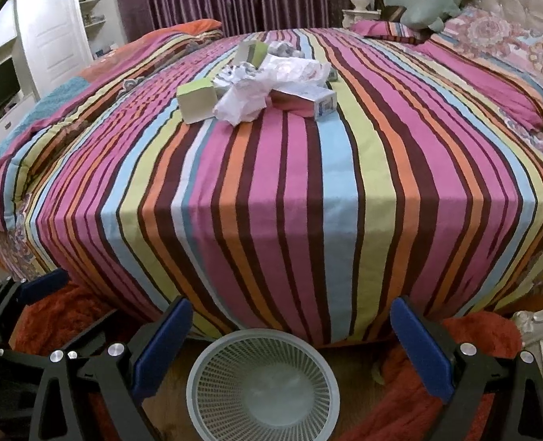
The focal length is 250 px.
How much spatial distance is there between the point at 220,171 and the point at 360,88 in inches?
10.11

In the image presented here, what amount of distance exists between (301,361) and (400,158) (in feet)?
1.12

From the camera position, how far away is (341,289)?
228 millimetres

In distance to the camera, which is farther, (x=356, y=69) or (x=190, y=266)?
(x=356, y=69)

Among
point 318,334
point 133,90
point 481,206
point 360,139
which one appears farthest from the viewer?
point 133,90

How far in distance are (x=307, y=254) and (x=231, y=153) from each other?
4.81 inches

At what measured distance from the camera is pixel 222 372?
0.38 meters

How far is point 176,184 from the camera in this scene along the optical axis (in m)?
0.22

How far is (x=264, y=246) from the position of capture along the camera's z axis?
0.20 metres

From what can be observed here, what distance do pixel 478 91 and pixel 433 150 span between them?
0.40 m

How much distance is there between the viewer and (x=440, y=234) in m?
0.17

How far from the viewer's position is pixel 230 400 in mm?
386

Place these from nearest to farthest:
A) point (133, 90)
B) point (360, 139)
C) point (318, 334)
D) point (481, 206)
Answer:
point (481, 206) < point (360, 139) < point (318, 334) < point (133, 90)

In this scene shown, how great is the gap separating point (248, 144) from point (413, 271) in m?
0.21

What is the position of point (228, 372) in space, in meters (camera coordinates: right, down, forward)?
(-0.087, 0.284, 0.390)

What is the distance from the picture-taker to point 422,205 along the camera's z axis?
0.17 m

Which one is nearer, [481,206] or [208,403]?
[481,206]

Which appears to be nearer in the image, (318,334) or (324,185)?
(324,185)

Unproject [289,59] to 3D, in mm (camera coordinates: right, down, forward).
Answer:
(22, -242, 306)

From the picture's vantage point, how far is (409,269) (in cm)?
20.0

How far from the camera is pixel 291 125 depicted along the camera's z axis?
0.828 ft

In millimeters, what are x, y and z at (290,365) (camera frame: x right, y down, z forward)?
(31, 274, 401)

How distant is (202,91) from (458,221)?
33.2cm
